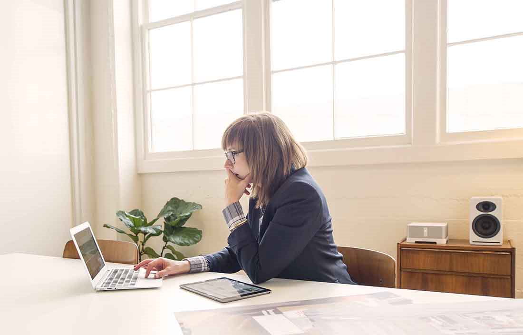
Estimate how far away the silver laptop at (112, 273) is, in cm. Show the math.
Opposite edges: (76, 225), (156, 288)
Actual size: about 35.0 cm
Apparent size = sqrt((156 - 76)^2 + (288 - 225)^2) = 102 px
Focal length: about 430 px
Depth = focal length * actual size / apparent size = 430 * 35.0 / 102 = 147.5 cm
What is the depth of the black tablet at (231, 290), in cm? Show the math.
Opposite edges: (184, 289), (270, 289)
Actual size: about 26.1 cm
Apparent size = 270 - 184 = 86 px
Depth = focal length * actual size / apparent size = 430 * 26.1 / 86 = 130.5 cm
